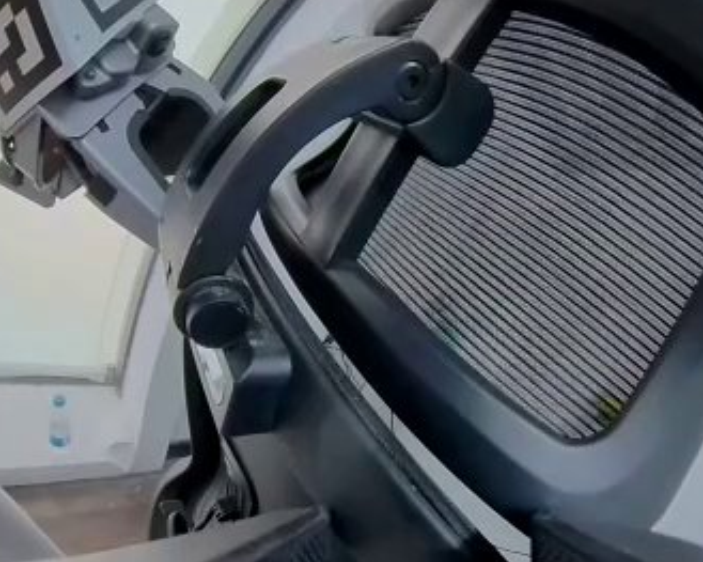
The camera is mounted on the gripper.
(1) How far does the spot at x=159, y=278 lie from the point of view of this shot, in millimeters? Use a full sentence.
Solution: Along the camera's viewing axis, the spot at x=159, y=278 is 796 mm out.
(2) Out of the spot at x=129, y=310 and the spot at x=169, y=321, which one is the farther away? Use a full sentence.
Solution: Comparing the spot at x=169, y=321 and the spot at x=129, y=310, the more distant object is the spot at x=129, y=310.
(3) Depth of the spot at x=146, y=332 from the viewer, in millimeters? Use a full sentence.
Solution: The spot at x=146, y=332 appears at a camera distance of 811 mm.
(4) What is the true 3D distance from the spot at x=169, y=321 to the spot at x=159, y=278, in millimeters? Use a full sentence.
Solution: A straight line from the spot at x=169, y=321 to the spot at x=159, y=278 would be 141 mm long.
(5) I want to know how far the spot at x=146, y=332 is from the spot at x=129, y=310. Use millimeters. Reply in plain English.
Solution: Straight-line distance, the spot at x=146, y=332 to the spot at x=129, y=310: 149 mm.
